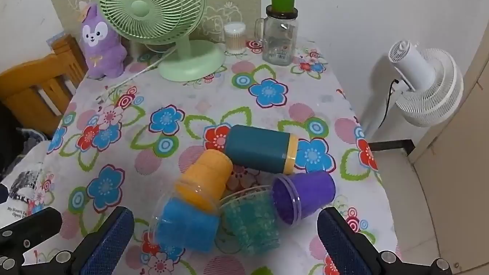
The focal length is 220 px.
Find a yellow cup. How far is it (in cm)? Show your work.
Position in the image: (211, 170)
Opposite edges: (188, 168), (225, 189)
Apparent size = √((225 − 188)² + (189 − 168)²) = 43 px
Physical size ≈ 5.8 cm
Depth = focal length × physical size / apparent size = 220 × 5.8 / 43 = 29.7 cm
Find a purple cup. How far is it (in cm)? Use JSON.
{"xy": [298, 194], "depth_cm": 25.4}
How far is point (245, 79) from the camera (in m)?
0.493
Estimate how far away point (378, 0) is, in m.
0.454
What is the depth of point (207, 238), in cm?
25.7
